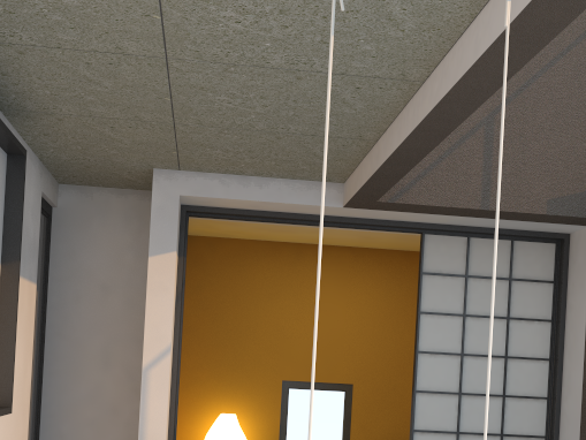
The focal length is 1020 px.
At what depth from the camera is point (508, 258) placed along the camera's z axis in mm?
6767

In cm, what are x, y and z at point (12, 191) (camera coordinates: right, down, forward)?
(-136, -13, 503)

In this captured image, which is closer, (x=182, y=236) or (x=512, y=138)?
(x=512, y=138)

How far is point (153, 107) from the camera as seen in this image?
4710 millimetres

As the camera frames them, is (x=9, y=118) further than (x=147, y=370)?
No

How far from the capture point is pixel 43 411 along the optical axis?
670cm

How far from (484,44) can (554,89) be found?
3119 millimetres

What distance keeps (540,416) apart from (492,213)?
1.51 metres

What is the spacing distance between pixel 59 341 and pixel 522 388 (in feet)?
10.2

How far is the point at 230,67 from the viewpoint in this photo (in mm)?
4014

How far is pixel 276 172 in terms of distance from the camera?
6032 mm

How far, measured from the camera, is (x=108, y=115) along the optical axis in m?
4.92

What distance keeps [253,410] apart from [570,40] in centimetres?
452

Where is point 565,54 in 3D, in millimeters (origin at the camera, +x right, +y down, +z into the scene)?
(1618, -969, 6163)

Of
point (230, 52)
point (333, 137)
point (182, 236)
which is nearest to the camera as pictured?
point (230, 52)

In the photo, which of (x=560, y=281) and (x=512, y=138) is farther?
(x=560, y=281)

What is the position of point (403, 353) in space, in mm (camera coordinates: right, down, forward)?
(1023, 1225, 9325)

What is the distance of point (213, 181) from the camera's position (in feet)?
20.3

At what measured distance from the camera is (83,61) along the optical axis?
160 inches

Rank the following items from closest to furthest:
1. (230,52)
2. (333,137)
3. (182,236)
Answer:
1. (230,52)
2. (333,137)
3. (182,236)

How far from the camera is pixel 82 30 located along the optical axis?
12.1 ft

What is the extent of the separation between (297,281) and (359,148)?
419 centimetres

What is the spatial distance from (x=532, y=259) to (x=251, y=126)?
2668mm
